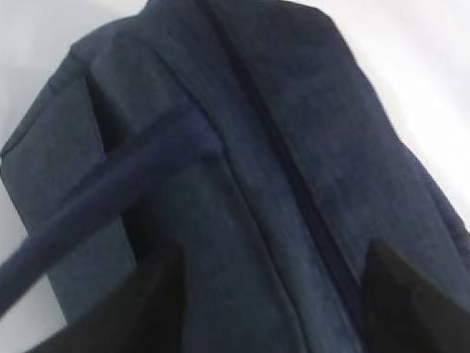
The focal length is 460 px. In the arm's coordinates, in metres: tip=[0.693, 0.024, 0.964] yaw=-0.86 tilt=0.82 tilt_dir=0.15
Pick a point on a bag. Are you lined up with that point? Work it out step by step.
Bag: pixel (304, 174)
Going straight down, the gripper lands at: (210, 288)
Error right in the image ≈ 0.026 m
Error up in the image ≈ 0.040 m
Image right, in the arm's axes = (cos(yaw), sin(yaw)) = (cos(-0.86), sin(-0.86)) = (0.652, -0.758)
Image up, in the arm's axes = (-sin(yaw), cos(yaw)) = (0.758, 0.652)
Move = error right * image right + error up * image up = 0.026 * (0.652, -0.758) + 0.040 * (0.758, 0.652) = (0.047, 0.006) m
New position = tip + move = (0.693, 0.024) + (0.047, 0.006) = (0.740, 0.030) m
Length of the move = sqrt(0.047^2 + 0.006^2) = 0.047 m
Lined up (within 0.02 m)? 0.047 >= 0.02, so no
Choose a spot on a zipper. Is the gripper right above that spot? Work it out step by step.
Zipper: pixel (345, 284)
Going straight down, the gripper lands at: (210, 288)
Error right in the image ≈ 0.042 m
Error up in the image ≈ 0.002 m
Image right, in the arm's axes = (cos(yaw), sin(yaw)) = (cos(-0.86), sin(-0.86)) = (0.652, -0.758)
Image up, in the arm's axes = (-sin(yaw), cos(yaw)) = (0.758, 0.652)
Move = error right * image right + error up * image up = 0.042 * (0.652, -0.758) + 0.002 * (0.758, 0.652) = (0.029, -0.031) m
New position = tip + move = (0.693, 0.024) + (0.029, -0.031) = (0.722, -0.007) m
Length of the move = sqrt(0.029^2 + (-0.031)^2) = 0.042 m
Lined up (within 0.02 m)? 0.042 >= 0.02, so no
